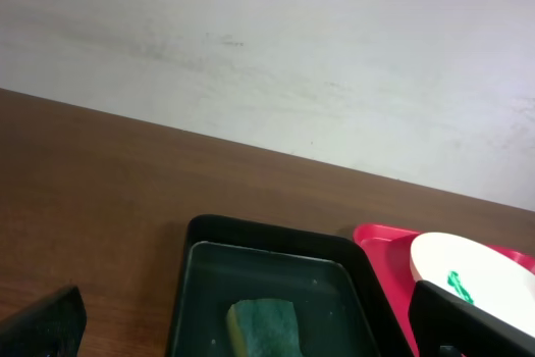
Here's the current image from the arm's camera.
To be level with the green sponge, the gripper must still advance 12.0 centimetres.
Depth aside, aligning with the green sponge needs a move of 1.0 centimetres right and 14.2 centimetres down.
